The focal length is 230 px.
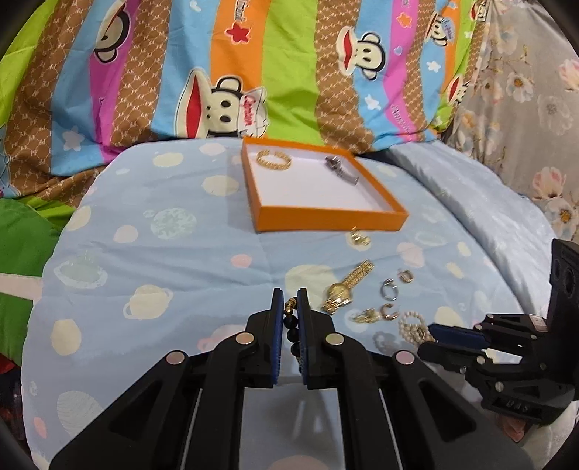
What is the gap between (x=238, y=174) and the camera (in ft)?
1.028

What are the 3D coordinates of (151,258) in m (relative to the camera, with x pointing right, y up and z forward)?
(-0.127, -0.021, 0.180)

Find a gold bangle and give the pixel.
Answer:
(274,160)

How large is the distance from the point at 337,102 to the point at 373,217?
1.371ft

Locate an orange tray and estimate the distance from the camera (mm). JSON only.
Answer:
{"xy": [327, 219], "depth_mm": 248}

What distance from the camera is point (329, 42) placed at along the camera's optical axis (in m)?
0.467

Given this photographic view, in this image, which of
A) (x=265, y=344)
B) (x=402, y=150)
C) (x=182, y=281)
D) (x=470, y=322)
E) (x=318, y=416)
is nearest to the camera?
(x=265, y=344)

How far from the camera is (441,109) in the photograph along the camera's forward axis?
0.785 metres

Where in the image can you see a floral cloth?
(530, 107)

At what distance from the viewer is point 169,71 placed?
353 mm

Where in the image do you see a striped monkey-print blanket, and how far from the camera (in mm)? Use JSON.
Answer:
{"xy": [253, 70], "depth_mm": 424}

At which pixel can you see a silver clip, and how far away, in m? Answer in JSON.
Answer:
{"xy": [340, 168], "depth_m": 0.387}

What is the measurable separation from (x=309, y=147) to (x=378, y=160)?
28.4 centimetres

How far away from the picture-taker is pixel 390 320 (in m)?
0.188

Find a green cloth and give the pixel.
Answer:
(20, 247)

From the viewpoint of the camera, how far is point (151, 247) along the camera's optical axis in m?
0.189

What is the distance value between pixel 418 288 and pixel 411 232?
11.0cm

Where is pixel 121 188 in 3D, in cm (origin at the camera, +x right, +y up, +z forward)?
(-22.5, 6.3, 23.9)

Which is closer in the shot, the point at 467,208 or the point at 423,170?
the point at 467,208

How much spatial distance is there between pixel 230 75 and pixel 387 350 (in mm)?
559

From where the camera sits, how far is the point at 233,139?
0.404 m

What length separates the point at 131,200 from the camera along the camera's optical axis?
22.7 cm

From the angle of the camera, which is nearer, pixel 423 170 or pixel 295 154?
pixel 295 154
